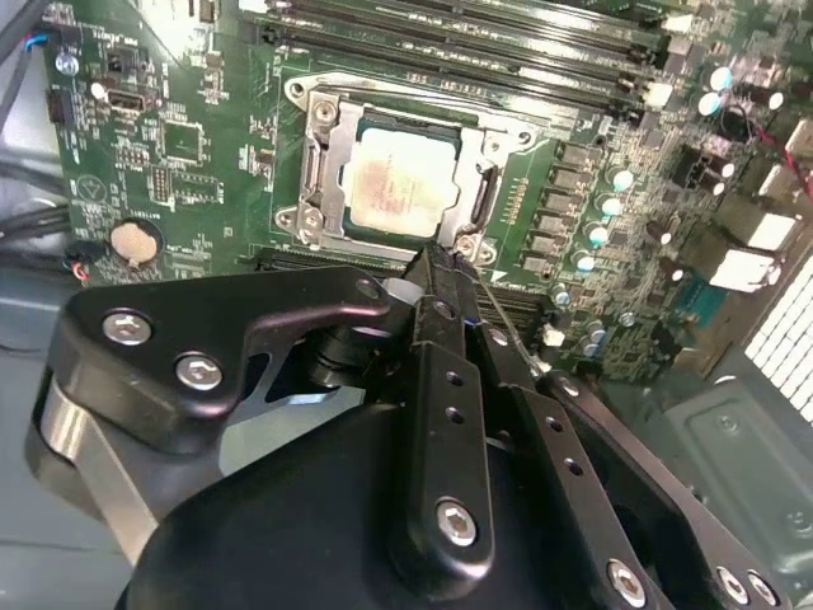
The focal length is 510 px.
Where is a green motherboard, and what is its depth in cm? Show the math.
Position in the image: (565, 142)
Endpoints: (70, 189), (803, 189)
Apparent size = 803 - 70 = 733 px
Actual size ≈ 31.1 cm
Distance from the camera = focal length · actual size / apparent size = 510 · 31.1 / 733 = 21.6 cm
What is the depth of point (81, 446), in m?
0.070
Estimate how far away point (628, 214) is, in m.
0.227
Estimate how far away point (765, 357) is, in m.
0.212
